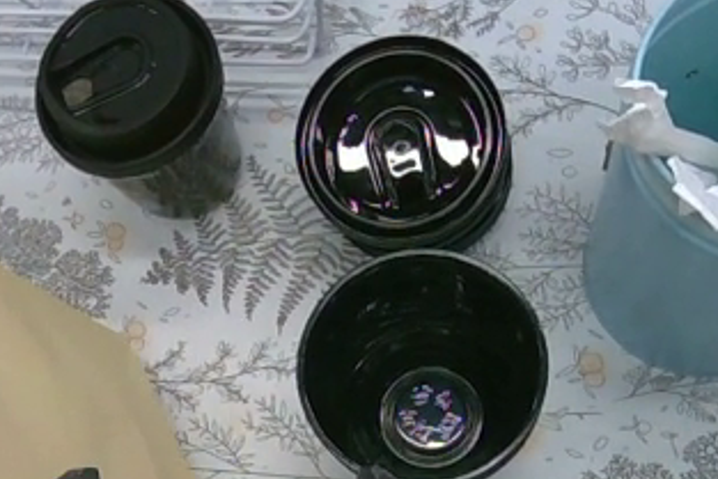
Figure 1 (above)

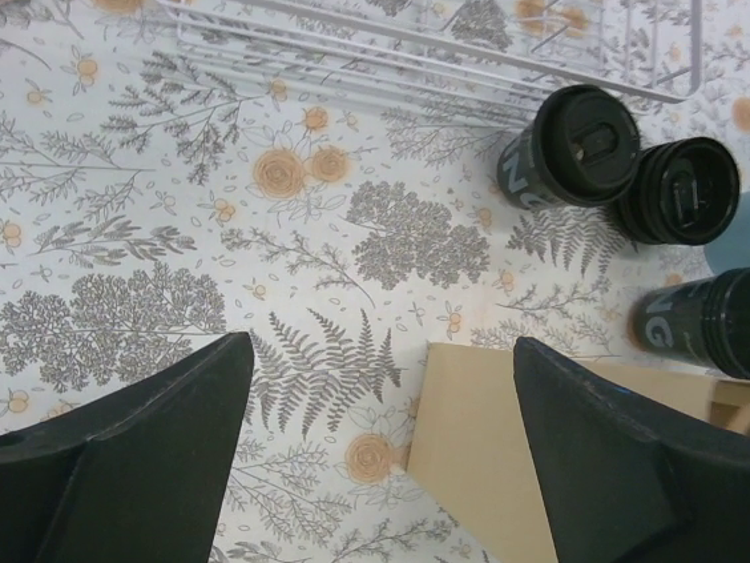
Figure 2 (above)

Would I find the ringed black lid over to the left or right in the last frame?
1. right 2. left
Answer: 1.
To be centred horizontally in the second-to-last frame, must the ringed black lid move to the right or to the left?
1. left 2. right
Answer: 2.
